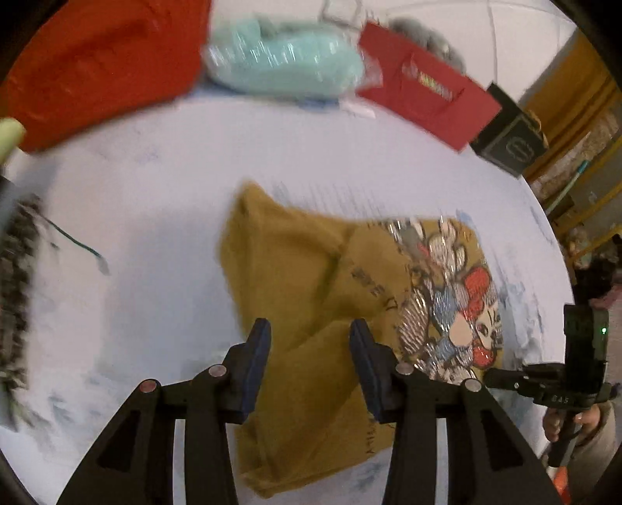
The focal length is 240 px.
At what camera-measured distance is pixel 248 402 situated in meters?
0.070

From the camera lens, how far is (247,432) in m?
0.127

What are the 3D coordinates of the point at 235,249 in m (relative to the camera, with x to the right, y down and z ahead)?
(-0.052, -0.011, 0.167)

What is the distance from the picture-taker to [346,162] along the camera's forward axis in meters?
0.255

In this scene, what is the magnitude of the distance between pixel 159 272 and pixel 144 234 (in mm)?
38

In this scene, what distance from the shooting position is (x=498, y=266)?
280 millimetres

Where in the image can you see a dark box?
(509, 144)

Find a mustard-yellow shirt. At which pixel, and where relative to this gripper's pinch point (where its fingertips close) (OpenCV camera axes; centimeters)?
(311, 295), offset (0.2, -1.4, 3.5)

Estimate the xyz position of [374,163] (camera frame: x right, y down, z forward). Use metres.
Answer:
(0.081, -0.126, 0.271)

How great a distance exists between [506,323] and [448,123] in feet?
1.144

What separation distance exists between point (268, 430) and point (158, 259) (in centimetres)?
14.6

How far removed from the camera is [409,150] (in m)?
0.311

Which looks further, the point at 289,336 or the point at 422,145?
the point at 422,145

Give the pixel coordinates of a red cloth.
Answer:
(97,66)

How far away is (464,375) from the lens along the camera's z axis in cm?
17.6

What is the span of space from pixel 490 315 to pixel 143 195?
0.363 metres

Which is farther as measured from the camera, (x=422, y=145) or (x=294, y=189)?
(x=422, y=145)

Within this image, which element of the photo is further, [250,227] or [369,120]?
[369,120]

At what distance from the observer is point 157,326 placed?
144mm

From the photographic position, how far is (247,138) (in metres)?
0.230
